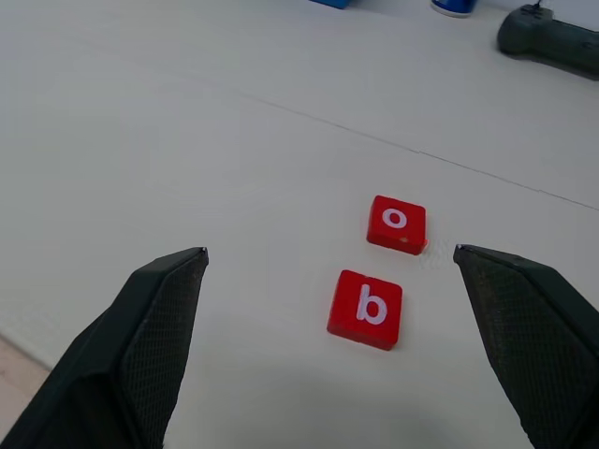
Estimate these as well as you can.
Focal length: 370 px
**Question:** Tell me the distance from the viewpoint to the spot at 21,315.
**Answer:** Looks like 15.4 cm.

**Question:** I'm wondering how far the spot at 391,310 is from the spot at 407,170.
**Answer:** Estimated: 12.4 cm.

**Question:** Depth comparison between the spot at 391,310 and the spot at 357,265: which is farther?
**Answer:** It would be the spot at 357,265.

